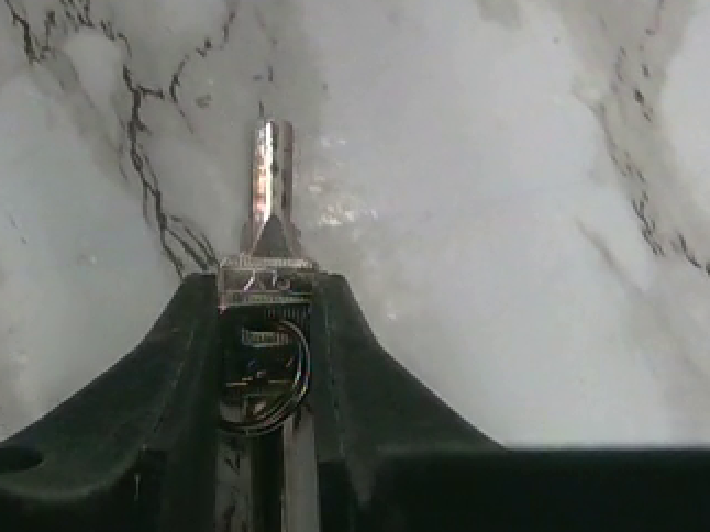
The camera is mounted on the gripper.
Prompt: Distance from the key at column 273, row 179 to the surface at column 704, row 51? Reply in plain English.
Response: Approximately 8.8 cm.

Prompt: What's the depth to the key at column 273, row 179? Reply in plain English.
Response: It's 15.7 cm away.

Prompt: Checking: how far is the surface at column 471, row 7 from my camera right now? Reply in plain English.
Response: The camera is 16.6 cm from the surface at column 471, row 7.

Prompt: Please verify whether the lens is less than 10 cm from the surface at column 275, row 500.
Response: no

